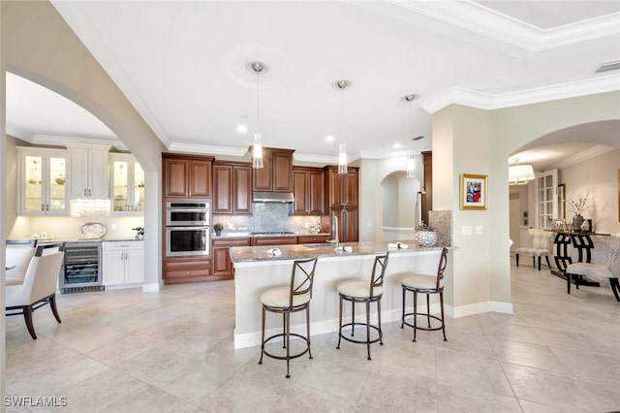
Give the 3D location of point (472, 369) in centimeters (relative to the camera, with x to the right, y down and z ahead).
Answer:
(142, 143, 225)

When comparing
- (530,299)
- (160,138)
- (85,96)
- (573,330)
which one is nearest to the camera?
(85,96)

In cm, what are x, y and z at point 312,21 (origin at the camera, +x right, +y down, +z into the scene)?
(2, -145, 202)

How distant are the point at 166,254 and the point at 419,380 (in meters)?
4.76

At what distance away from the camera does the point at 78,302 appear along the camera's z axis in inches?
159

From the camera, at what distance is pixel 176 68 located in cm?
270

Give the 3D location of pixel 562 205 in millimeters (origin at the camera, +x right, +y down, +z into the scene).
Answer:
(6529, -38, 6668)

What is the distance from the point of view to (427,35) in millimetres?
2180

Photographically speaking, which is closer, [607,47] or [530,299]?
[607,47]

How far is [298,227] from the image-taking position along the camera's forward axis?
657 cm

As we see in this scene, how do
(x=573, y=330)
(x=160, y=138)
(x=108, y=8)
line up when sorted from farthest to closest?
1. (x=160, y=138)
2. (x=573, y=330)
3. (x=108, y=8)

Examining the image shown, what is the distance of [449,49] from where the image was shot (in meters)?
2.38

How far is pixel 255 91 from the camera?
127 inches

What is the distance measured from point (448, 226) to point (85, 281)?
6056mm

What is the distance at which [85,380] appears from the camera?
2.13m

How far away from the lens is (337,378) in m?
2.14

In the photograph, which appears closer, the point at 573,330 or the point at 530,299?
the point at 573,330

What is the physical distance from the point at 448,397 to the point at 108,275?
18.0 ft

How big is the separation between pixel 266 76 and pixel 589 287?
21.4 ft

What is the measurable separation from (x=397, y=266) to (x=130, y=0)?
365cm

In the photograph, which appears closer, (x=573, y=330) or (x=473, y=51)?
(x=473, y=51)

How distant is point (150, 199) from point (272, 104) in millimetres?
2879

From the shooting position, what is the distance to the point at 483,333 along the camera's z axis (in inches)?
114
